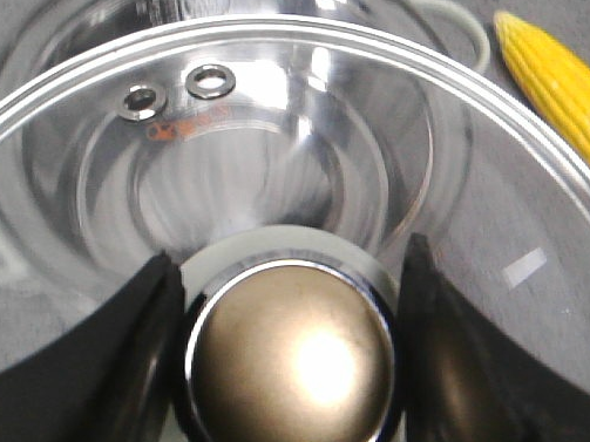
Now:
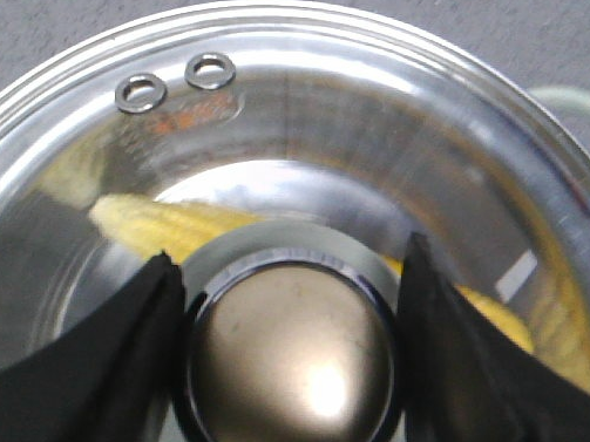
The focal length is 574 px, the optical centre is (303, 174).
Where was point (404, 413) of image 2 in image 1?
on the gripper
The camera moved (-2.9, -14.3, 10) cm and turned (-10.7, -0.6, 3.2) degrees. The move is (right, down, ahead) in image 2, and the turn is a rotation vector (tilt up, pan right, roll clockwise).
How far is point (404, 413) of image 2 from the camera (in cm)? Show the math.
Match in image 1: it moves with the camera, so can't triangulate
Estimated depth ≈ 11.1 cm
